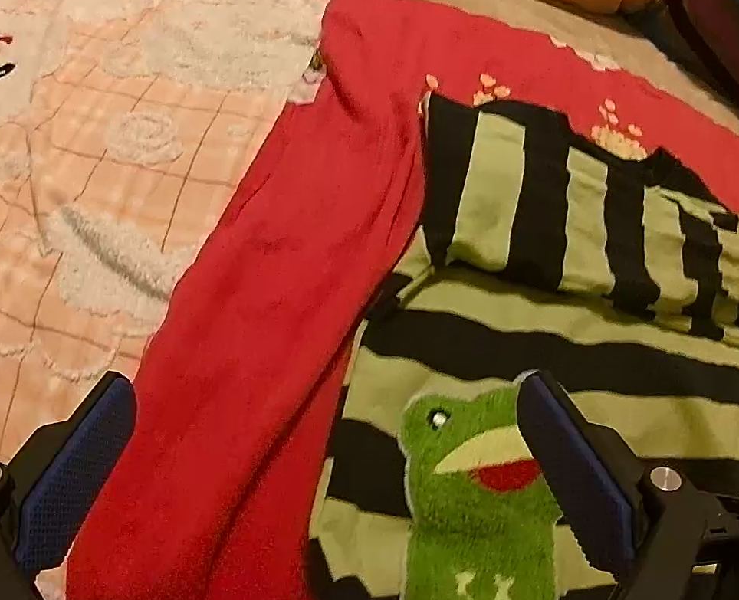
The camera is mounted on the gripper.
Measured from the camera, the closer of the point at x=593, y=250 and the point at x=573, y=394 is the point at x=573, y=394.
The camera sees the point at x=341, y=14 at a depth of 17 in.
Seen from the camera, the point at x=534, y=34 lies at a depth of 21 in.
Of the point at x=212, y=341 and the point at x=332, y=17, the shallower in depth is the point at x=212, y=341.
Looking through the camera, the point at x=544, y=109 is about 16 in away.
